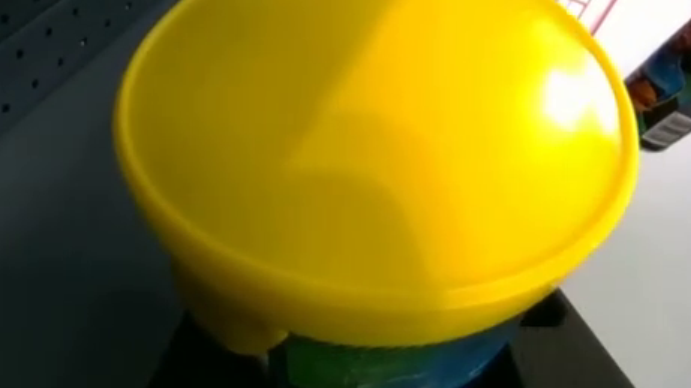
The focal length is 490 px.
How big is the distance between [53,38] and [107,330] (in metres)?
0.189

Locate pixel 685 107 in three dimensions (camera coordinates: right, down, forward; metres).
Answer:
(0.251, -0.064, 0.372)

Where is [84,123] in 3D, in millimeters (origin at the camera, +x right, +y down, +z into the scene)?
(-172, -46, 314)

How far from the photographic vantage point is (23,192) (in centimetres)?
27.6

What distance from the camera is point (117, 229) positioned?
274mm

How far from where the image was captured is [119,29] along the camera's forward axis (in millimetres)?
362

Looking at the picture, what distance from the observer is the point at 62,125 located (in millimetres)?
309

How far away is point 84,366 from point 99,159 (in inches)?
5.04

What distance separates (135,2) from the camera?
0.368 metres

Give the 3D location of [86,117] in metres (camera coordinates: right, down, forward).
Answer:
(-0.172, -0.051, 0.316)

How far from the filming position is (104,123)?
0.316m

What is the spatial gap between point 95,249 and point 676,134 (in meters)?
0.425

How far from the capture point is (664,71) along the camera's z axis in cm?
37.3

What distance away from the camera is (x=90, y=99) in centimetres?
32.7

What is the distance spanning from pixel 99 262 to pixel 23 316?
0.044m

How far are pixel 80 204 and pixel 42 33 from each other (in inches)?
4.29

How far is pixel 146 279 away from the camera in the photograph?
260 millimetres

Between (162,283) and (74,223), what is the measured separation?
6.6 centimetres
